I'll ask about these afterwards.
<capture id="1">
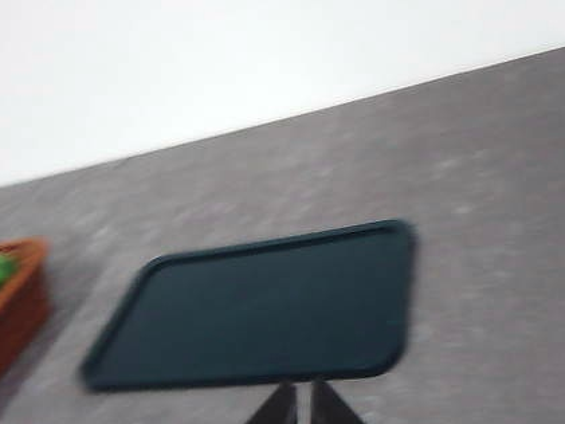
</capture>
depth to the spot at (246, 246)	21.7 inches
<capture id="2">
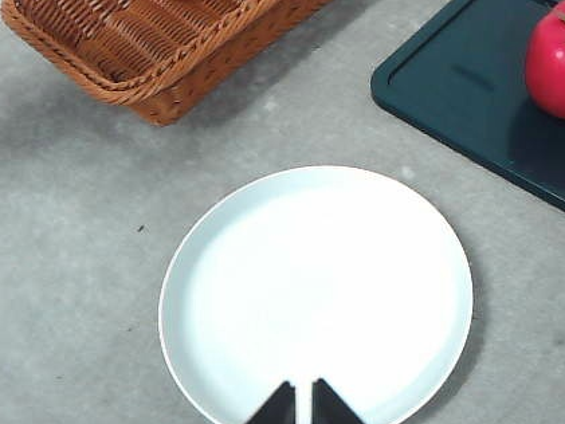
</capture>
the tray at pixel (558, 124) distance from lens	16.0 inches
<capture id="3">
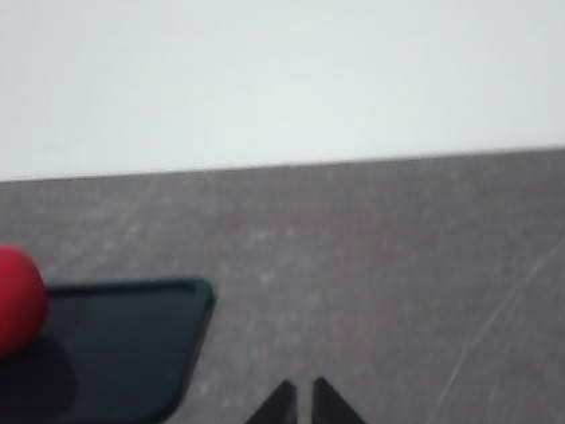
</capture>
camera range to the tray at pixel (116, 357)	15.4 inches
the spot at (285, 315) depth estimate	16.7 inches
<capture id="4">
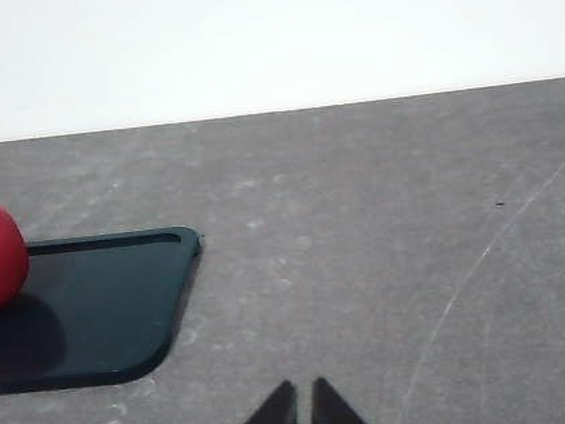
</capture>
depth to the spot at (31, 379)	12.7 inches
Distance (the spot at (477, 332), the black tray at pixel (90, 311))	9.2 inches
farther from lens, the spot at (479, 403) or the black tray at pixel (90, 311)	the black tray at pixel (90, 311)
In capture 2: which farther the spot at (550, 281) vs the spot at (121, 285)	the spot at (121, 285)
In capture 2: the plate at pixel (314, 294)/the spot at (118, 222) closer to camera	the plate at pixel (314, 294)
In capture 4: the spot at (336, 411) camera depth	4.1 inches
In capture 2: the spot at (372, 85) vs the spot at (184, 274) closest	the spot at (184, 274)
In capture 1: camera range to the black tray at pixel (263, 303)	18.7 inches
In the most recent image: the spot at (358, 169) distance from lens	21.1 inches
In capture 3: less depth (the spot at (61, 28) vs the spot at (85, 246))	the spot at (85, 246)
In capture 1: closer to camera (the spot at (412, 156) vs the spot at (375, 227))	the spot at (375, 227)
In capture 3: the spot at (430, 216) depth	21.9 inches
